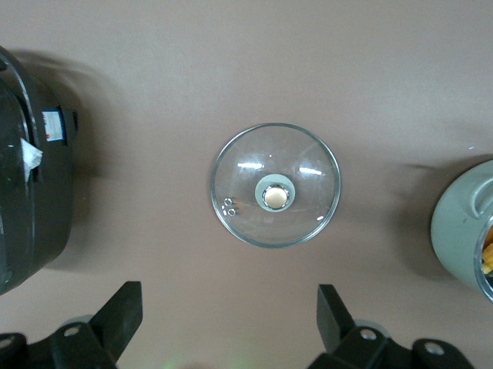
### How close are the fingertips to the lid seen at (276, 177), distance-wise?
I estimate 14.7 in.

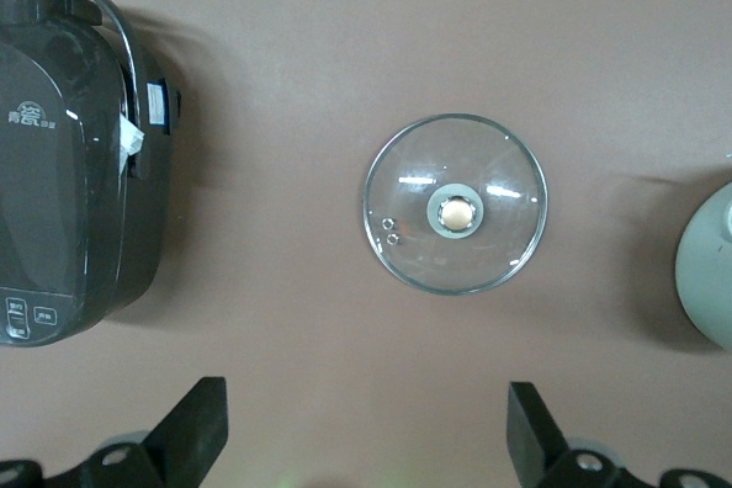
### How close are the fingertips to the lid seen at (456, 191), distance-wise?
I estimate 17.7 in.

